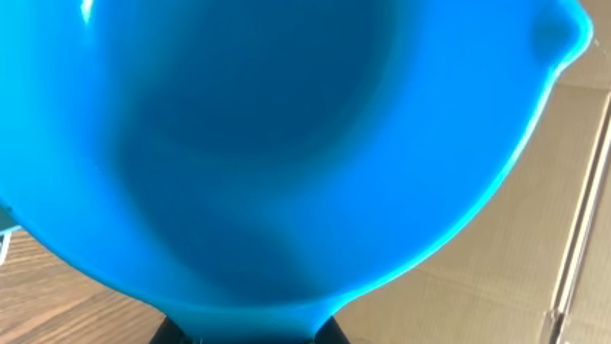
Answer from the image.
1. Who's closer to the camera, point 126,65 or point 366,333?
point 126,65
